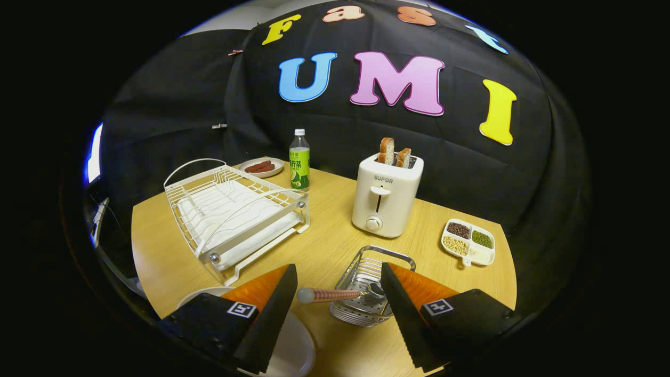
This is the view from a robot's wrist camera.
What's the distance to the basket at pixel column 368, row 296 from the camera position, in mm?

Around 203 millimetres.

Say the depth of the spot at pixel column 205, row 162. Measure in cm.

I'd say 87.1 centimetres.

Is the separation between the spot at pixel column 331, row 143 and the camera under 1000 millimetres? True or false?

True

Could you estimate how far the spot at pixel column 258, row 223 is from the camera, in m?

It's 0.256 metres away.

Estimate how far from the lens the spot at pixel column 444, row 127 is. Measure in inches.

Estimated at 19.9 inches.

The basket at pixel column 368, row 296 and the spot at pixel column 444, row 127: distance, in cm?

approx 63.5 centimetres

